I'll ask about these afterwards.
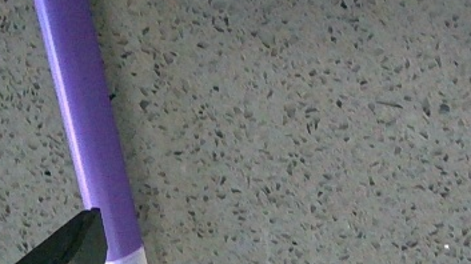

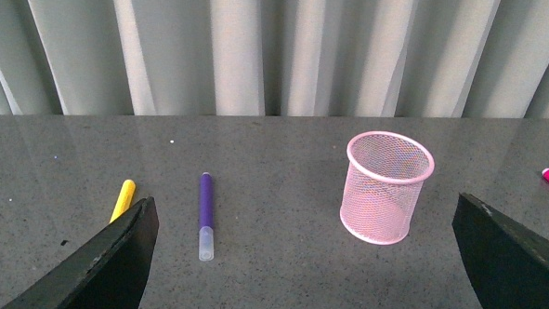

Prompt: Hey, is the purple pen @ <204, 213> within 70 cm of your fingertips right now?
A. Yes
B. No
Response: A

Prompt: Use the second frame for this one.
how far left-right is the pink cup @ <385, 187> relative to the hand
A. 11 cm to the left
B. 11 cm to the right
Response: B

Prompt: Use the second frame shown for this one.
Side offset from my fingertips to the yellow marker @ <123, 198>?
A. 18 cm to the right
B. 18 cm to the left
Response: B

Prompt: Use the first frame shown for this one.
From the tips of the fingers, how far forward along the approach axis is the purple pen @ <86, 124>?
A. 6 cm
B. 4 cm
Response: A

